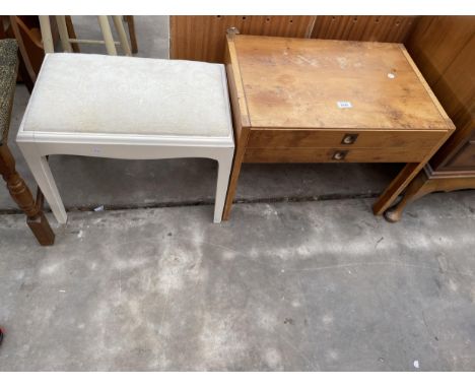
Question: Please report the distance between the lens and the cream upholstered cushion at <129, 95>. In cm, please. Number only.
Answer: 127.8

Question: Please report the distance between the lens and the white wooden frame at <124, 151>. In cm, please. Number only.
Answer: 126.2

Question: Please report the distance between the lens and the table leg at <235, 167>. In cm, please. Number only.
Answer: 137.6

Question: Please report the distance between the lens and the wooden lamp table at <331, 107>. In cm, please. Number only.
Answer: 132.1

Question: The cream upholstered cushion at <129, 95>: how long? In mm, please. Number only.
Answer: 515

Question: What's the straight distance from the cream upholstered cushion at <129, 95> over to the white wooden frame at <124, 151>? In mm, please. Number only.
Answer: 150

